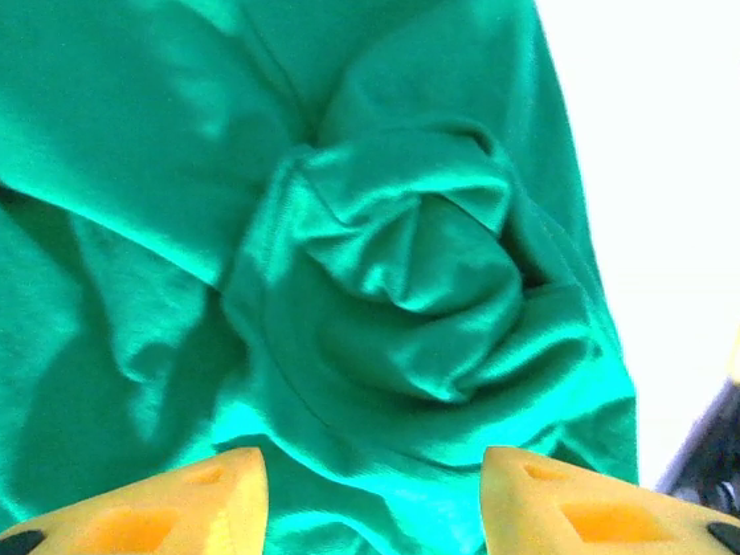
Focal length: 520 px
Is the spot at (17, 284) nearer than 6 centimetres to the camera or not?
1) Yes
2) No
2
i need the depth for the spot at (278, 509)
1) 8 centimetres
2) 4 centimetres
3) 14 centimetres
4) 2 centimetres
3
depth of the spot at (458, 466)
1) 14 centimetres
2) 67 centimetres
3) 31 centimetres
4) 144 centimetres
1
Would you say the spot at (661, 109) lies more than 21 centimetres from where the camera is?
1) Yes
2) No
1
What's the range from the camera to the spot at (290, 513)?
1) 14 centimetres
2) 21 centimetres
3) 33 centimetres
1
Find the real distance, not the image one, between the spot at (512, 258) and the spot at (458, 466).
1) 15 centimetres
2) 7 centimetres
2
